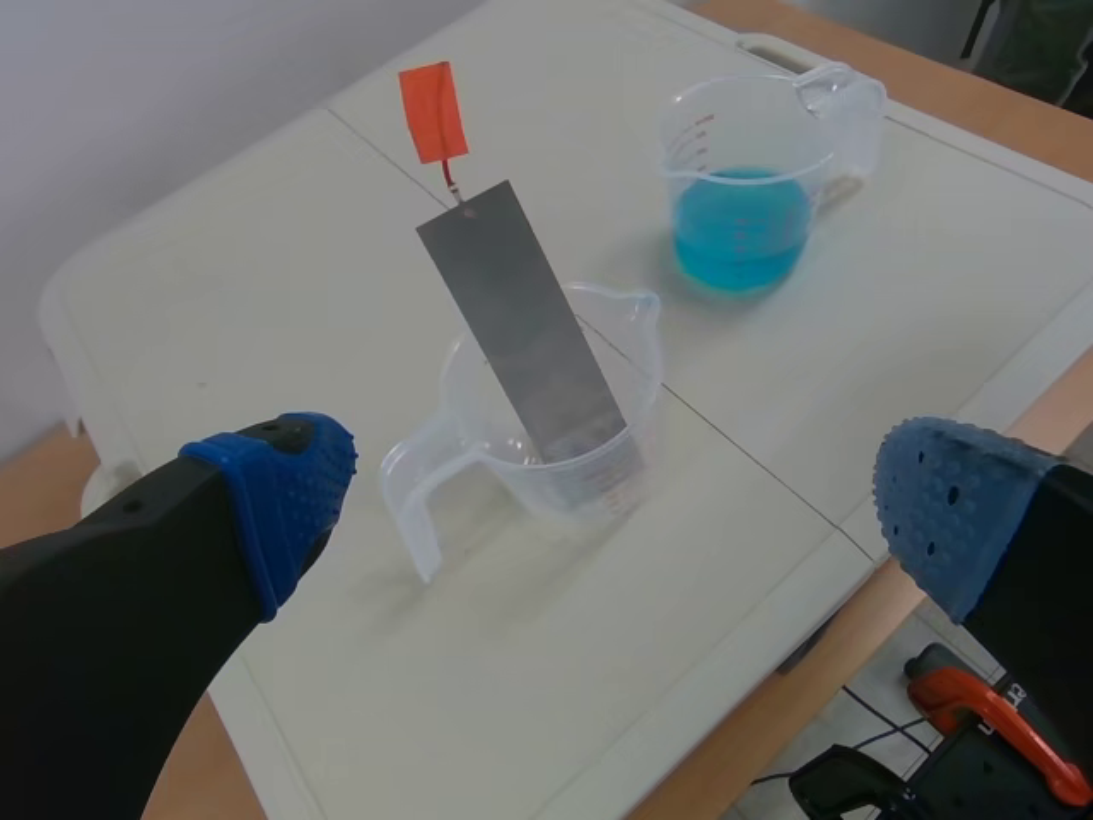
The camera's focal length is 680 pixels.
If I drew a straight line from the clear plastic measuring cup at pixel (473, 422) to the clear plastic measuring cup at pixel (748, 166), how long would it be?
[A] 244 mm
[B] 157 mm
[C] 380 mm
A
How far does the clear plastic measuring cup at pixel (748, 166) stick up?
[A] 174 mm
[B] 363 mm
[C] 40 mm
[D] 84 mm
D
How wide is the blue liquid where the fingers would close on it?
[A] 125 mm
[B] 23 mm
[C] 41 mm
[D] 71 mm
D
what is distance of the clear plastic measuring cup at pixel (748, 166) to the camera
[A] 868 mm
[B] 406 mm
B
